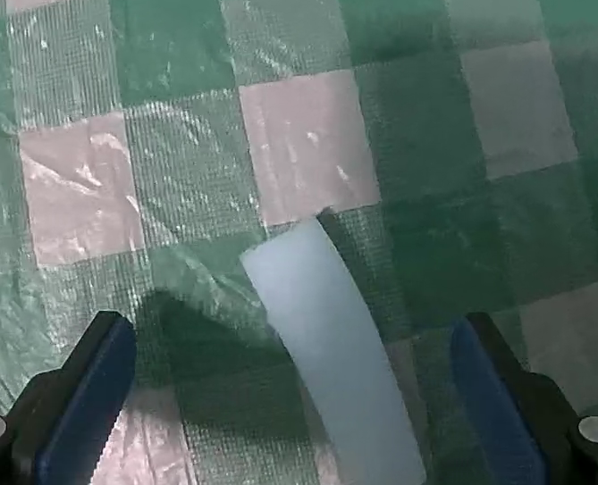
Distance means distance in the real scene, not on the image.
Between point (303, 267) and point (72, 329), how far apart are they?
0.194 feet

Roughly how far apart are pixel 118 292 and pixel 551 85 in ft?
0.42

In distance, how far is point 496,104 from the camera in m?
0.14

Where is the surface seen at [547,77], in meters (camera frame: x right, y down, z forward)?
(0.070, -0.045, 0.137)

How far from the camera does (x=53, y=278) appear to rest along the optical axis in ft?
0.42

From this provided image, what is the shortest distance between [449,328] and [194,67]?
0.300 ft

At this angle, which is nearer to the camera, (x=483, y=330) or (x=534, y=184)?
(x=483, y=330)

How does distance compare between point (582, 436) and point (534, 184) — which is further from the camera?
point (534, 184)

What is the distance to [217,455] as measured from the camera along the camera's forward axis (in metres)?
0.13

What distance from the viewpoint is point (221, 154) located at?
0.13 meters

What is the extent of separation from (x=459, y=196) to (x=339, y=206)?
0.103ft

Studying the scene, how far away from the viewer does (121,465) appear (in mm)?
125

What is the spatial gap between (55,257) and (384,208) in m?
0.08

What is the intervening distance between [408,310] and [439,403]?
0.03 metres

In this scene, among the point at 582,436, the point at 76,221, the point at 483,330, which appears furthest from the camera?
the point at 76,221

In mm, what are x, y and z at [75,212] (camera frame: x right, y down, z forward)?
(-55, -7, 128)

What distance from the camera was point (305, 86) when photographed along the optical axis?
0.436ft

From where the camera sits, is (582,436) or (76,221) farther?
(76,221)

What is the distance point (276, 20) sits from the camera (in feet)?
0.43

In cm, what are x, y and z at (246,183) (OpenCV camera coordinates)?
(-1.3, -1.4, 13.2)

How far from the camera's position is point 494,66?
0.14m

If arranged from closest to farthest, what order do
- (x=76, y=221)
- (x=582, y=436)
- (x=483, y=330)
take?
1. (x=582, y=436)
2. (x=483, y=330)
3. (x=76, y=221)

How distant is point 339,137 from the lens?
0.13 meters
